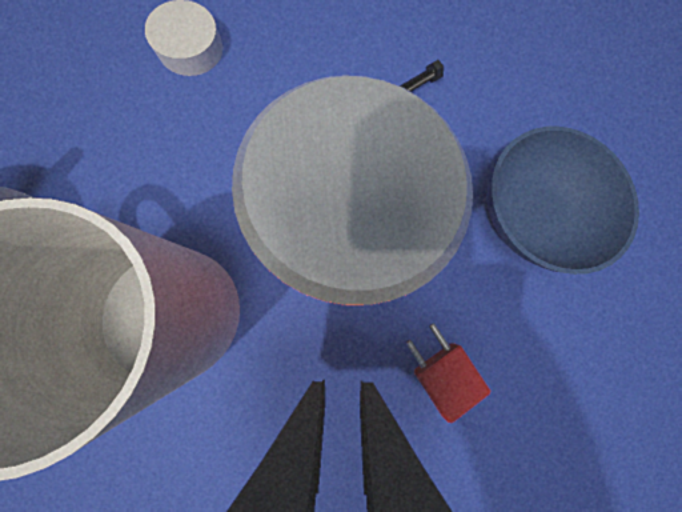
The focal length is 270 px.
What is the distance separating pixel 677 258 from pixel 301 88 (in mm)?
296

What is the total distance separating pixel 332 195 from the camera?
7.8 cm

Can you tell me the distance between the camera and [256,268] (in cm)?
18.2

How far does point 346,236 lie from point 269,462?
2.26 inches

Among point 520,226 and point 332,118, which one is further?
point 520,226

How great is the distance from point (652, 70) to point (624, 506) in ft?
1.090

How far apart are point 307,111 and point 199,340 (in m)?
0.104

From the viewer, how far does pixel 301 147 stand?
0.080m

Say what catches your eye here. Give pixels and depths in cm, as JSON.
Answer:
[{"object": "cap", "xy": [184, 38], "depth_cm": 18.9}, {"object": "plug", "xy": [449, 379], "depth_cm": 16.6}, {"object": "mug", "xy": [95, 326], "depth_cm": 16.1}, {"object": "bowl", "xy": [562, 200], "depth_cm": 20.2}, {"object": "bolt", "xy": [426, 76], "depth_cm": 20.5}, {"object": "can", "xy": [352, 190], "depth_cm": 7.9}]

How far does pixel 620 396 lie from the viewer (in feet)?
0.609

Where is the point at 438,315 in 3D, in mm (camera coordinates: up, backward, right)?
(-40, -186, 66)

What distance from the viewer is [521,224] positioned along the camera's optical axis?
196 millimetres

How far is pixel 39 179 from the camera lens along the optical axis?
0.181m

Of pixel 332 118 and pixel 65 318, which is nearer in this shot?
pixel 332 118

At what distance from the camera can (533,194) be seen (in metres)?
0.201

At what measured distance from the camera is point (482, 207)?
20.1 cm

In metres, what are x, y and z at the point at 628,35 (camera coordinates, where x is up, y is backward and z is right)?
(0.190, -0.236, 0.247)

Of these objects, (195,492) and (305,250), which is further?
(195,492)
